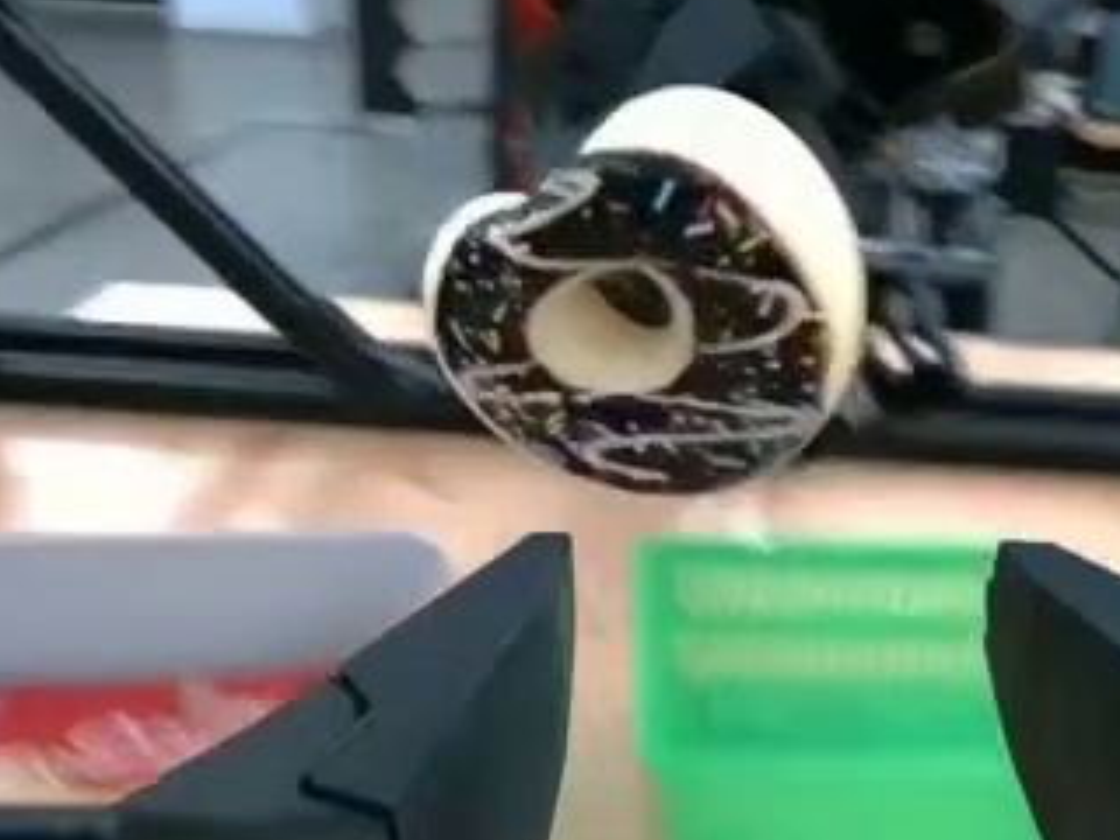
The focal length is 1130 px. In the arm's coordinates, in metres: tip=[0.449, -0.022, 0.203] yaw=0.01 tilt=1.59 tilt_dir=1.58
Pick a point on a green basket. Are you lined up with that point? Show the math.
Green basket: at (820, 673)
Where the gripper would land if lowered vertically: below the picture
Offset right in the picture ≈ 0.054 m
Offset up in the picture ≈ 0.247 m
Picture right, in the arm's axes = (cos(yaw), sin(yaw)) = (cos(0.01), sin(0.01)) = (1.000, 0.010)
Picture up, in the arm's axes = (-sin(yaw), cos(yaw)) = (-0.010, 1.000)
Move = offset right * picture right + offset up * picture up = 0.054 * (1.000, 0.010) + 0.247 * (-0.010, 1.000) = (0.052, 0.248) m
Target = tip + move = (0.449, -0.022) + (0.052, 0.248) = (0.501, 0.226) m
Distance to move = sqrt(0.052^2 + 0.248^2) = 0.253 m
Lined up (within 0.02 m)? 0.253 >= 0.02, so no
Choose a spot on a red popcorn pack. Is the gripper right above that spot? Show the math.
Red popcorn pack: at (36, 743)
Where the gripper would land if lowered vertically: below the picture
Offset right in the picture ≈ -0.170 m
Offset up in the picture ≈ 0.156 m
Picture right, in the arm's axes = (cos(yaw), sin(yaw)) = (cos(0.01), sin(0.01)) = (1.000, 0.010)
Picture up, in the arm's axes = (-sin(yaw), cos(yaw)) = (-0.010, 1.000)
Move = offset right * picture right + offset up * picture up = -0.170 * (1.000, 0.010) + 0.156 * (-0.010, 1.000) = (-0.172, 0.154) m
Target = tip + move = (0.449, -0.022) + (-0.172, 0.154) = (0.277, 0.132) m
Distance to move = sqrt((-0.172)^2 + 0.154^2) = 0.231 m
Lined up (within 0.02 m)? 0.231 >= 0.02, so no
